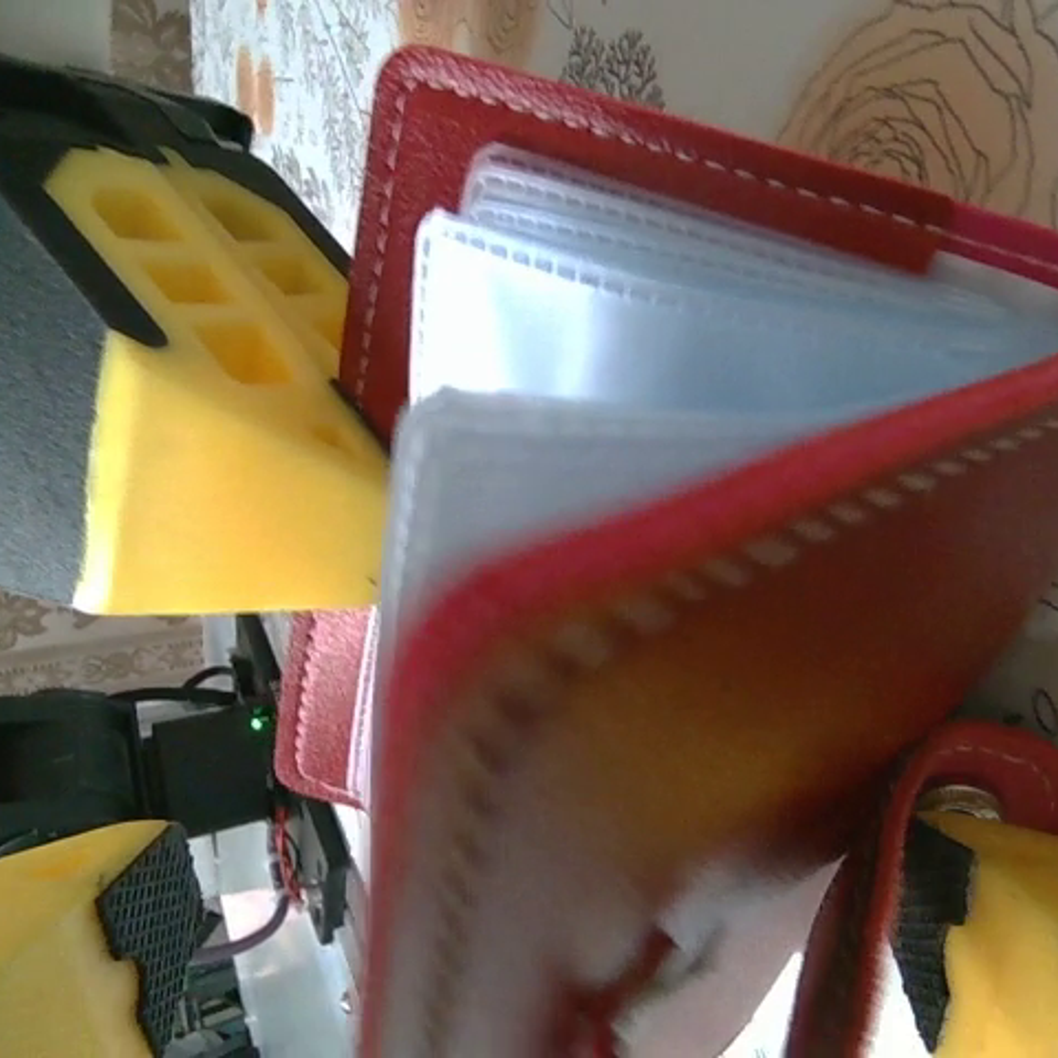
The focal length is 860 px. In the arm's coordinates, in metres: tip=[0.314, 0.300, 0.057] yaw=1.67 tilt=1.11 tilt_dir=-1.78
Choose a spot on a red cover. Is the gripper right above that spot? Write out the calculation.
Red cover: at (862, 552)
Going straight down, the gripper lands at: (838, 766)
Gap right in the picture ≈ 0.039 m
Gap up in the picture ≈ 0.039 m
Picture right, in the arm's axes = (cos(yaw), sin(yaw)) = (cos(1.67), sin(1.67)) = (-0.099, 0.995)
Picture up, in the arm's axes = (-sin(yaw), cos(yaw)) = (-0.995, -0.099)
Move = gap right × picture right + gap up × picture up = 0.039 × (-0.099, 0.995) + 0.039 × (-0.995, -0.099) = (-0.043, 0.035) m
Target = tip + move = (0.314, 0.300) + (-0.043, 0.035) = (0.271, 0.335) m
Length of the move = √((-0.043)² + 0.035²) = 0.055 m
Lined up (within 0.02 m)? 0.055 ≥ 0.02, so no
